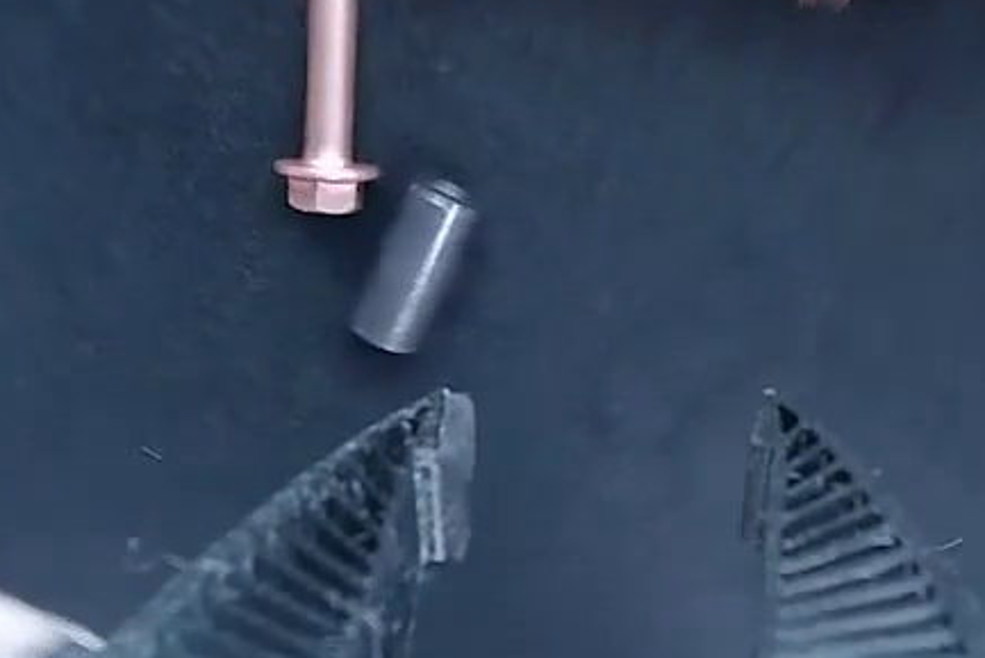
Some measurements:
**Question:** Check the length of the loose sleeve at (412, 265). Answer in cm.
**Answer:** Approximately 3.9 cm

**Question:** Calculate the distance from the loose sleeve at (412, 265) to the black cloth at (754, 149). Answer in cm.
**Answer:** Approximately 7.7 cm

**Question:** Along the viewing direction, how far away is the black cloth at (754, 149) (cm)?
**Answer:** Approximately 22.2 cm

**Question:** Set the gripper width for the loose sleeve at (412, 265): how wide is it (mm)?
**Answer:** Approximately 17 mm

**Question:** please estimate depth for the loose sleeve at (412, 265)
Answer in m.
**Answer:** Approximately 0.218 m

